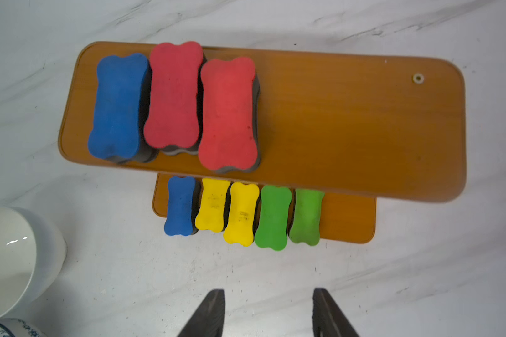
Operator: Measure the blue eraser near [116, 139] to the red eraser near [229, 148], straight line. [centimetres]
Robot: 7.7 centimetres
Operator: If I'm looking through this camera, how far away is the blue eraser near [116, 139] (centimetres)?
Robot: 14.0 centimetres
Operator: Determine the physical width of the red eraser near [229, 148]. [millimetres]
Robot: 35 millimetres
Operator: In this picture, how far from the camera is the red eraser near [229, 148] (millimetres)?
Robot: 134 millimetres
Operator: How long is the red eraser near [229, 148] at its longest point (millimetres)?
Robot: 70 millimetres
